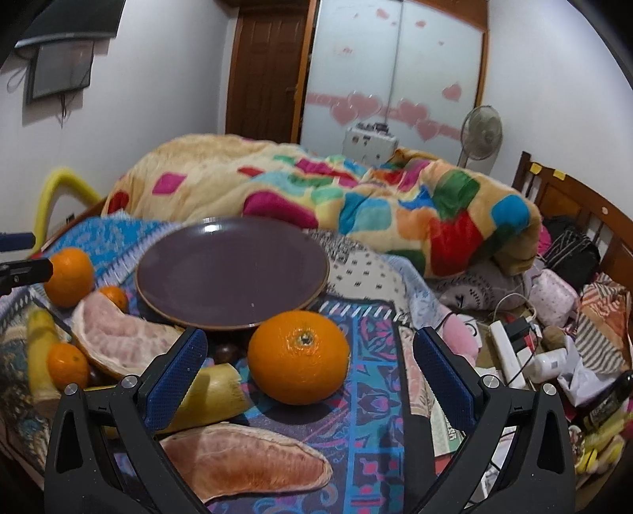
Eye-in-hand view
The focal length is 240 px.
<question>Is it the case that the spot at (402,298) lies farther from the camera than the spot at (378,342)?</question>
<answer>Yep.</answer>
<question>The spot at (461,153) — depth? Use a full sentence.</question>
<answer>The estimated depth of the spot at (461,153) from the camera is 60.4 in.</answer>
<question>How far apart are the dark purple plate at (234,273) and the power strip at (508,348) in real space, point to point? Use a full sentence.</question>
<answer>Between the dark purple plate at (234,273) and the power strip at (508,348), the distance is 21.0 in.</answer>
